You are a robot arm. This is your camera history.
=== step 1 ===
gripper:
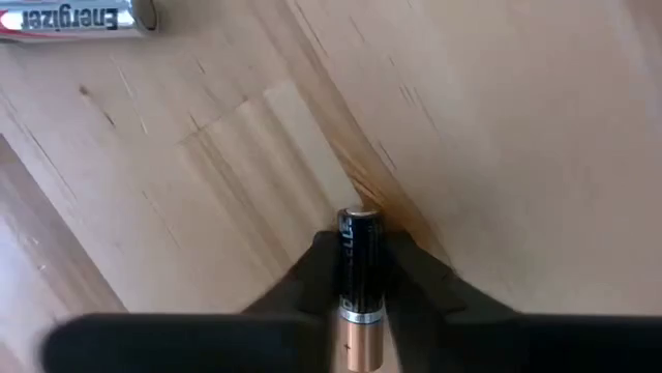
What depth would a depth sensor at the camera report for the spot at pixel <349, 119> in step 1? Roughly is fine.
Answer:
9 cm
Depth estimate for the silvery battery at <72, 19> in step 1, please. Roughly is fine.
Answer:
8 cm
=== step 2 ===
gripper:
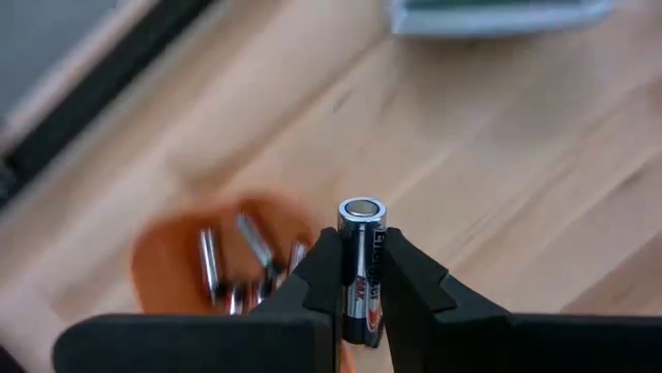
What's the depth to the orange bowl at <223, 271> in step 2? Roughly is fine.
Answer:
24 cm
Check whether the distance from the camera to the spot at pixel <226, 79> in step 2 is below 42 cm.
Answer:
yes
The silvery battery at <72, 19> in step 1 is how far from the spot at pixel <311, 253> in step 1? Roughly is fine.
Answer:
8 cm
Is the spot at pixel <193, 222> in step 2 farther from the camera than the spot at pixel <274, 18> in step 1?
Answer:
yes
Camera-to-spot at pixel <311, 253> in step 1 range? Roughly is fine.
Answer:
9 cm
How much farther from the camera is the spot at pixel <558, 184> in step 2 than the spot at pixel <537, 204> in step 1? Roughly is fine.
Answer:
13 cm
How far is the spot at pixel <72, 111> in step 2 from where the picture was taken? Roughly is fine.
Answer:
24 cm
